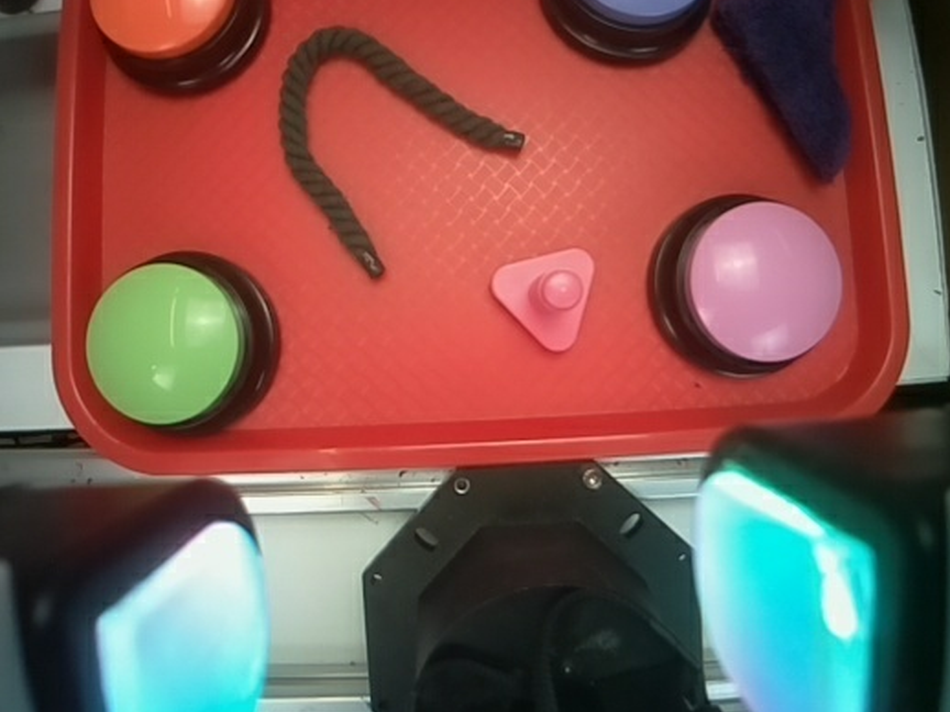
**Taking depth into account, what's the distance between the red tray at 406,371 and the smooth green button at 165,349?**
Roughly 10.5 cm in a straight line.

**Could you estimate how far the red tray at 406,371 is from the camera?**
It's 28.9 cm away.

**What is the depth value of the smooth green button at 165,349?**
It's about 25.4 cm away.

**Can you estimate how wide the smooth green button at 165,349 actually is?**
Around 6.6 cm, I'd say.

